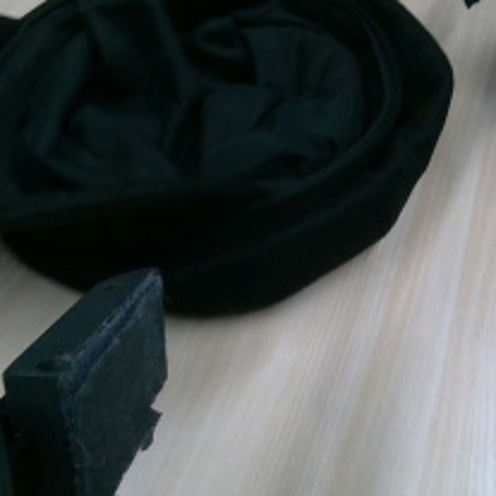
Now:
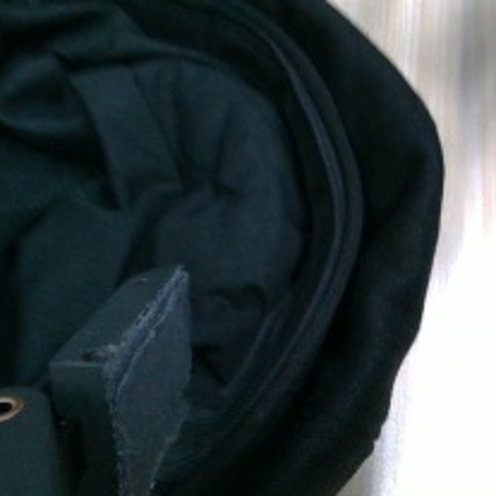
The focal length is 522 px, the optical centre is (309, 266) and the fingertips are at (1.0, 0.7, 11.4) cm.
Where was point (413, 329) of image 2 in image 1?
[422, 166]
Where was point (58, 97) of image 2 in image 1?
[231, 39]
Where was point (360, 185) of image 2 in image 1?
[402, 93]
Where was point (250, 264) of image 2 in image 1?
[330, 128]
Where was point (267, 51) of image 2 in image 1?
[358, 26]
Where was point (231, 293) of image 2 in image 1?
[317, 141]
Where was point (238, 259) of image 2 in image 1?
[324, 125]
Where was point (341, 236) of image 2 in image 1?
[386, 111]
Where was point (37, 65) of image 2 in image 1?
[221, 22]
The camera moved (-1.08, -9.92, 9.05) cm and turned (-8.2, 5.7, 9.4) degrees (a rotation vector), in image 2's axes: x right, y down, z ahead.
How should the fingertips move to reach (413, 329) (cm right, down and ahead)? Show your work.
Match in image 1: (422, 166)
Lens distortion: small
Without the rotation = (422, 166) rotated by (8.2, -5.7, -9.4) degrees = (348, 75)
Shift in y = 75 - 329 = -254 px
Pixels from centre = 75 - 266 = -191 px
Depth = (focal length * move down - pixels from centre * move ahead) / shift = (522 * (-9.92) - (-191) * 9.05) / (-254) = (-5178.24 - (-1728.55)) / (-254) = -3449.69 / (-254) = 13.6 cm
Right of the camera = (x - centre x) * depth / focal length = (413 - 309) * 13.6 / 522 = 2.7 cm
Down from the camera = (y - centre y) * depth / focal length = (329 - 266) * 13.6 / 522 = 1.6 cm
From the fingertips = (right, down, depth) - fingertips = (2.7, 1.6, 13.6) - (1.0, 0.7, 11.4) = (1.7, 0.9, 2.2) cm
Between the fingers? no
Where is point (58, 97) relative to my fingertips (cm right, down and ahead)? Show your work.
Match in image 1: (231, 39)
Lens distortion: small
Without the rotation = (231, 39) rotated by (8.2, -5.7, -9.4) degrees = (122, -41)
Shift in y = -41 - 97 = -138 px
Pixels from centre = -41 - 266 = -307 px
Depth = (focal length * move down - pixels from centre * move ahead) / shift = (522 * (-9.92) - (-307) * 9.05) / (-138) = (-5178.24 - (-2778.35)) / (-138) = -2399.89 / (-138) = 17.4 cm
Right of the camera = (x - centre x) * depth / focal length = (58 - 309) * 17.4 / 522 = -8.4 cm
Down from the camera = (y - centre y) * depth / focal length = (97 - 266) * 17.4 / 522 = -5.6 cm
From the fingertips = (right, down, depth) - fingertips = (-8.4, -5.6, 17.4) - (1.0, 0.7, 11.4) = (-9.4, -6.3, 6.0) cm
Between the fingers? no
